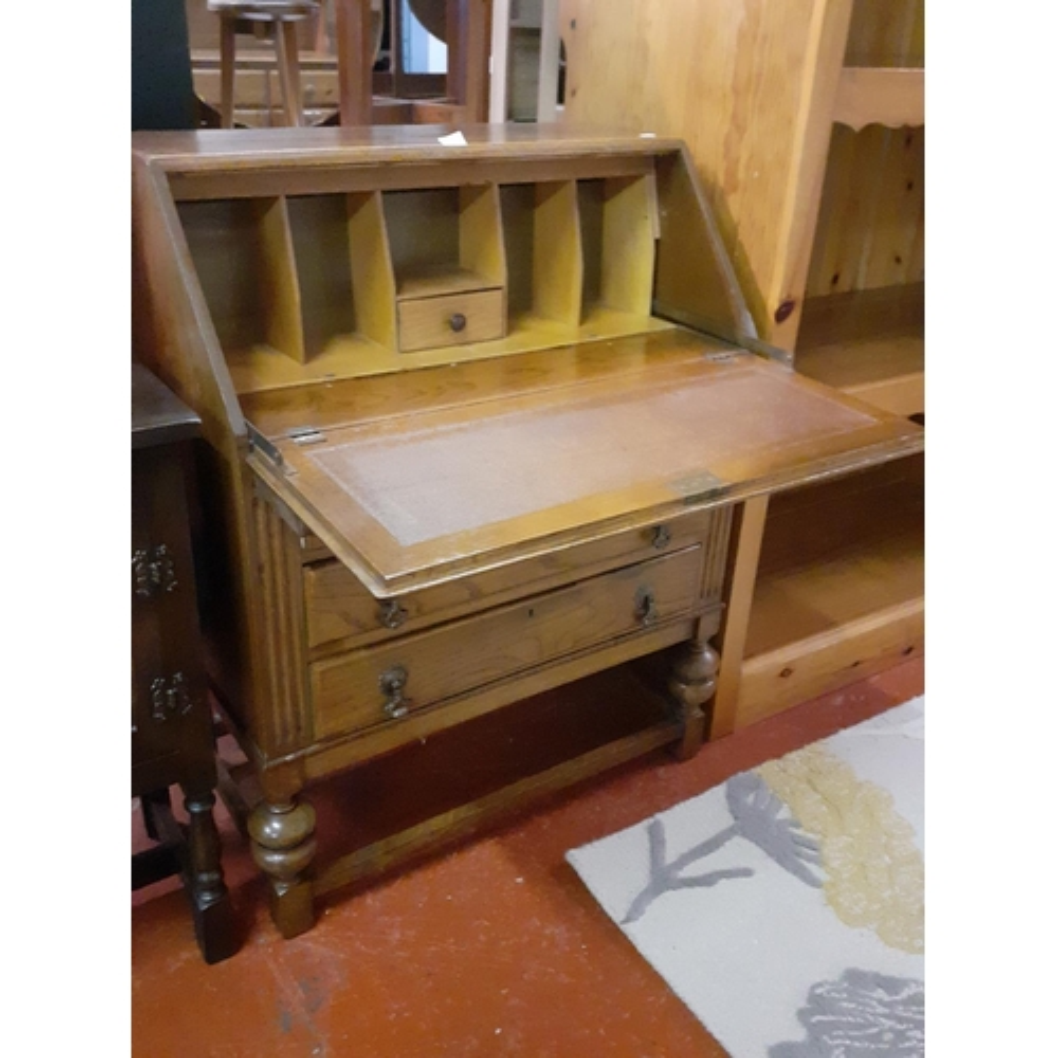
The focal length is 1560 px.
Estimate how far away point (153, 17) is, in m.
2.206
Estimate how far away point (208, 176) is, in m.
1.902
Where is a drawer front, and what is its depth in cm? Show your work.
Position in the image: (491, 587)
Edges: (309, 621), (724, 532)
Apparent span = √((724 − 309)² + (621 − 532)²) = 424 px
Physical span ≈ 55.5 cm
Distance from the camera = focal length × physical span / apparent span = 1560 × 55.5 / 424 = 204.2 cm
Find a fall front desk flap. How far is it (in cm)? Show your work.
Position in the image: (568, 464)
Edges: (295, 508), (917, 426)
Apparent span = √((917 − 295)² + (508 − 426)²) = 627 px
Physical span ≈ 73.1 cm
Distance from the camera = focal length × physical span / apparent span = 1560 × 73.1 / 627 = 181.9 cm
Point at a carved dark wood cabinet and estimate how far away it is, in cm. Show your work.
Position in the image: (170, 665)
Edges: (144, 369), (208, 961)
Apparent span = √((208 − 144)² + (961 − 369)²) = 595 px
Physical span ≈ 72.9 cm
Distance from the camera = focal length × physical span / apparent span = 1560 × 72.9 / 595 = 191.1 cm
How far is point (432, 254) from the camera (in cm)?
224.0
